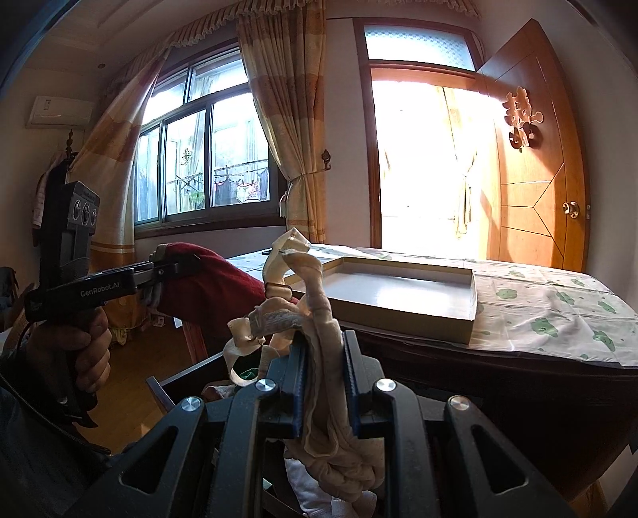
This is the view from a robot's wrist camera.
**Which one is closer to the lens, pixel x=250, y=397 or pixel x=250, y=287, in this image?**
pixel x=250, y=397

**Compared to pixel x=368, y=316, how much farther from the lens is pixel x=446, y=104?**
1.957 meters

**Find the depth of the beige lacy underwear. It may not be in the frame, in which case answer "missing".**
0.105 meters

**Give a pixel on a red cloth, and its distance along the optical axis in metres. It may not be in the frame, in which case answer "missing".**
x=215, y=287, 0.199 meters

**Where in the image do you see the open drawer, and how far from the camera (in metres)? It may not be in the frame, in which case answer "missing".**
x=180, y=379, 0.300 meters

